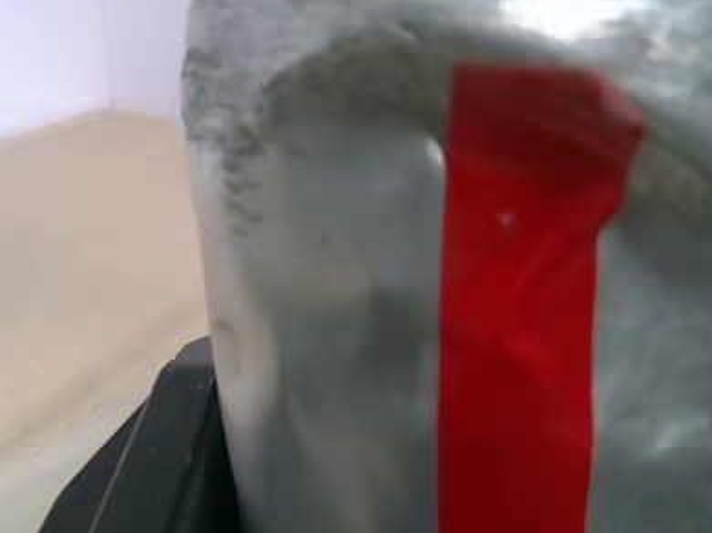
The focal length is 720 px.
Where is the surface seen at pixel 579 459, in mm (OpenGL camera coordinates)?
(18, -15, -55)

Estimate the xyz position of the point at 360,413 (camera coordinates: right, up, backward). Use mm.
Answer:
(0, -12, -58)

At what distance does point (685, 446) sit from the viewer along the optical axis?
0.187 ft

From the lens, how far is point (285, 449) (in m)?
0.061

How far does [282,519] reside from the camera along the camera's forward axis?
0.208 feet

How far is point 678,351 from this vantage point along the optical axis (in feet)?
0.181

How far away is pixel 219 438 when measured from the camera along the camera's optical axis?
0.068m

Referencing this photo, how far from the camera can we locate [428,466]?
2.25 inches

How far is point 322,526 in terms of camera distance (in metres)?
0.062

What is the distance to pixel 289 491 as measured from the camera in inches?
2.44

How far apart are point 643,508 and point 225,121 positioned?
0.047 metres

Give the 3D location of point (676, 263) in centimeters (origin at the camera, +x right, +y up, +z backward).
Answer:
(2.5, 0.0, -5.5)

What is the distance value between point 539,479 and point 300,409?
0.066 feet

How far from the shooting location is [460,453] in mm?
56
